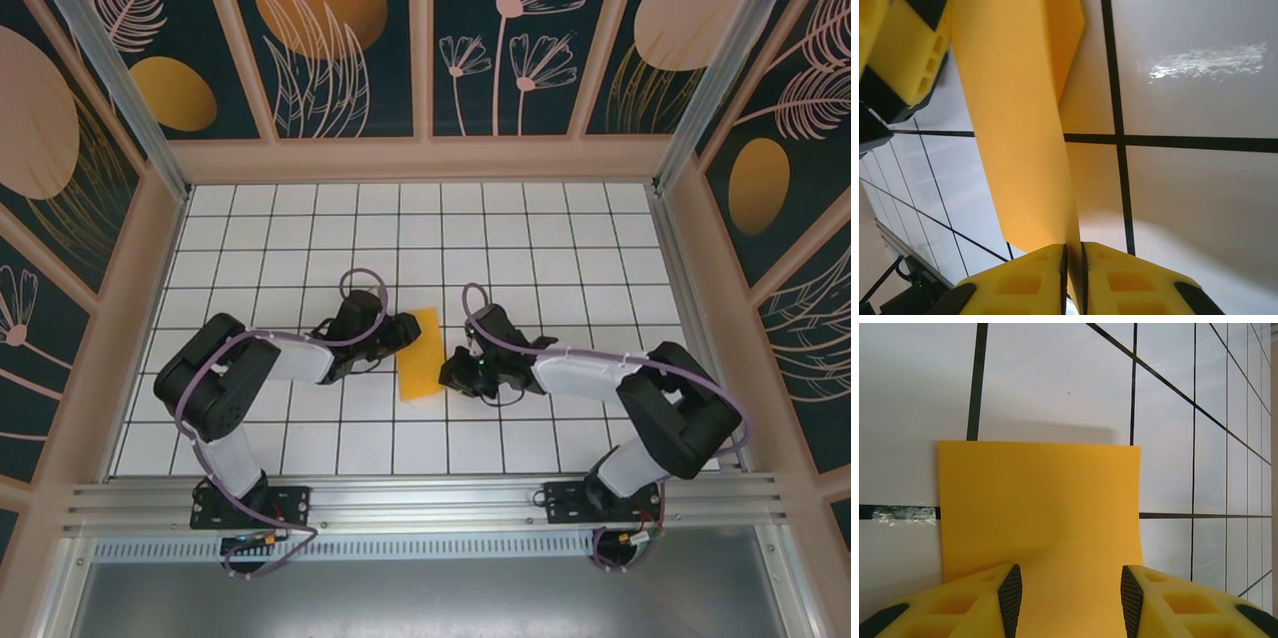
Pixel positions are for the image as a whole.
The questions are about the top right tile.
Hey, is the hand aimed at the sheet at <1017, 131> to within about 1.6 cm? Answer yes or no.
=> no
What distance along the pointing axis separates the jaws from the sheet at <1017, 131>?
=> Roughly 5.0 cm.
